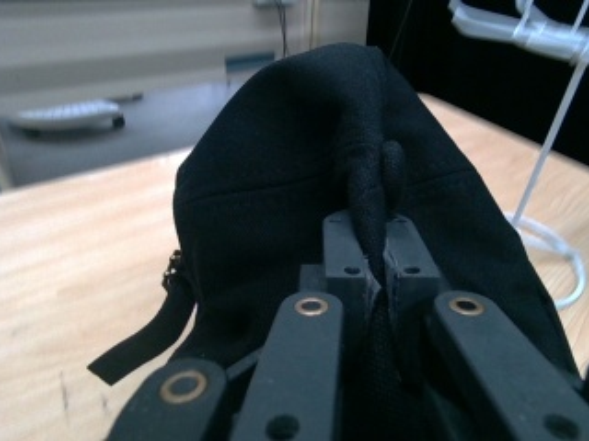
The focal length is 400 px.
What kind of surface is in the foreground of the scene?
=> A light wooden tabletop
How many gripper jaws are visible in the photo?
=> Two jaws
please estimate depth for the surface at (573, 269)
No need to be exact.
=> Approx. 373 millimetres.
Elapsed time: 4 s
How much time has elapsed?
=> The elapsed time is 4 seconds.
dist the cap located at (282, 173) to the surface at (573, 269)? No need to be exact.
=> Approx. 374 millimetres.
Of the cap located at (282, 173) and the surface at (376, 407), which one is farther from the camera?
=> The cap located at (282, 173).
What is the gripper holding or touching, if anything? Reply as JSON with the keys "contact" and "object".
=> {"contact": true, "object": "black fabric item"}
